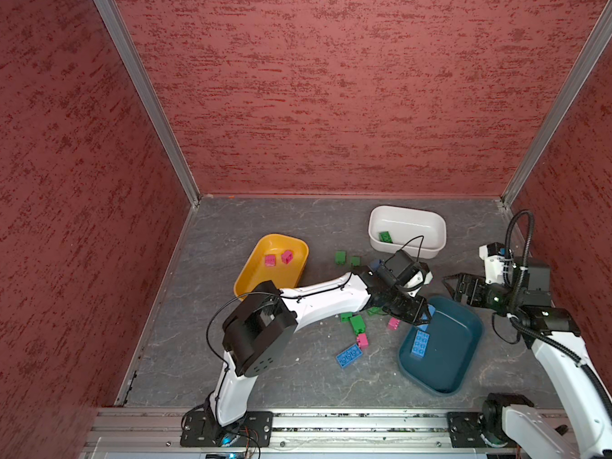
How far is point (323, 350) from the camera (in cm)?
87.7
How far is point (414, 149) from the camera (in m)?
1.113
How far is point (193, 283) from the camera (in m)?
1.013
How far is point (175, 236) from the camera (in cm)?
115.3
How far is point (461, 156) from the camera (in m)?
1.140
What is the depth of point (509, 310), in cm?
65.3
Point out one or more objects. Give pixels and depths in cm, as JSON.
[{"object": "green brick", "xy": [358, 327], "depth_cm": 88.8}]
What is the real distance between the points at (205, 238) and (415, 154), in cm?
77.8
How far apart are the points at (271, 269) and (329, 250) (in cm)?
19.7
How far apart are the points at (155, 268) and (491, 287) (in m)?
0.951
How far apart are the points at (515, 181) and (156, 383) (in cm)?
129.7
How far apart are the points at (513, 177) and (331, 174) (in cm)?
67.7
